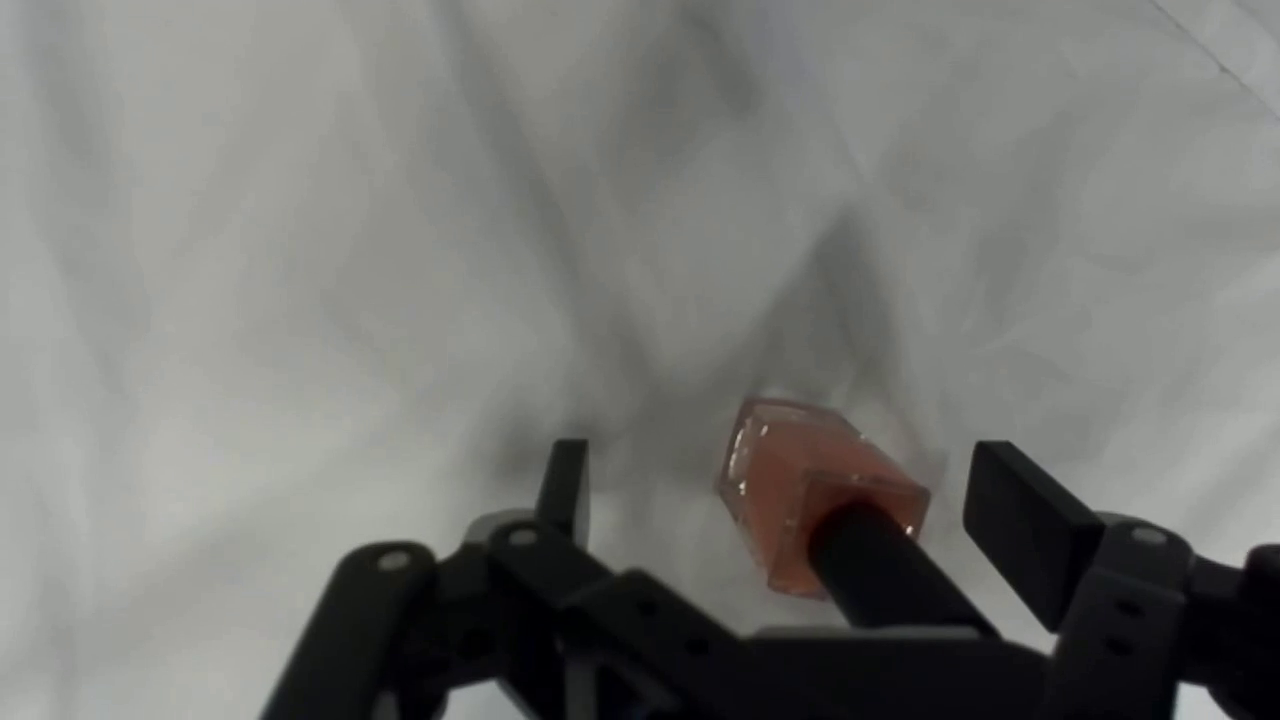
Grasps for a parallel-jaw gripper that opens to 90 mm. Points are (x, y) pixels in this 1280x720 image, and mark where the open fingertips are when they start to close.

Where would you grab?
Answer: [[729, 624], [957, 449]]

